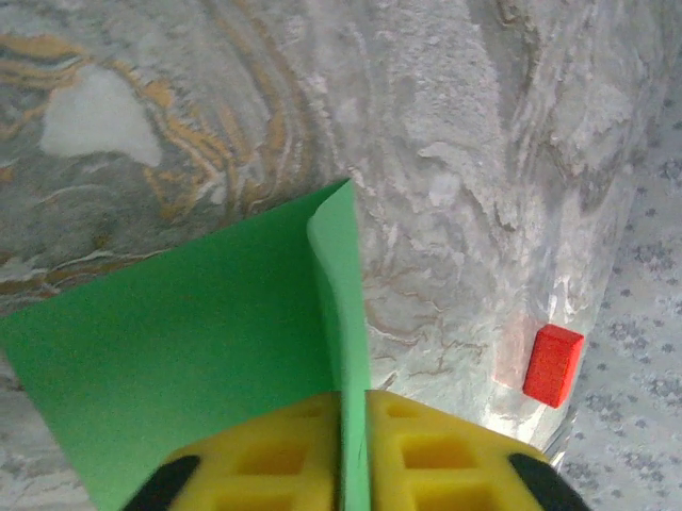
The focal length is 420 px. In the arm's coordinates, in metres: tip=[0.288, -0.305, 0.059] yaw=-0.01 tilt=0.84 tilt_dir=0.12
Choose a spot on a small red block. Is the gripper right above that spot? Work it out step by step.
Small red block: at (553, 365)
Spot straight below the gripper: (253, 351)
Offset right in the image ~ 0.271 m
Offset up in the image ~ -0.138 m
Image right, in the arm's axes = (cos(yaw), sin(yaw)) = (cos(-0.01), sin(-0.01)) = (1.000, -0.010)
Image up, in the arm's axes = (-sin(yaw), cos(yaw)) = (0.010, 1.000)
Move = offset right * image right + offset up * image up = 0.271 * (1.000, -0.010) + (-0.138) * (0.010, 1.000) = (0.270, -0.141) m
Goal = tip + move = (0.288, -0.305) + (0.270, -0.141) = (0.558, -0.446) m
Length of the move = sqrt(0.270**2 + (-0.141)**2) = 0.305 m
Lined up (within 0.02 m)? 0.305 >= 0.02, so no
